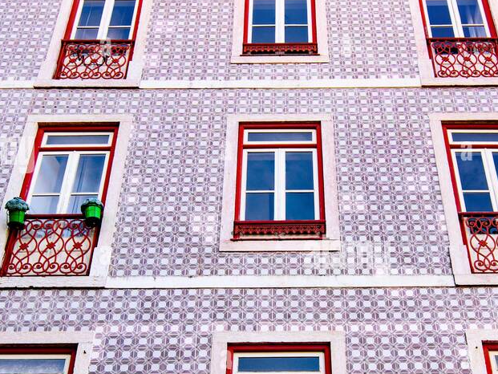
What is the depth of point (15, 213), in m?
7.61
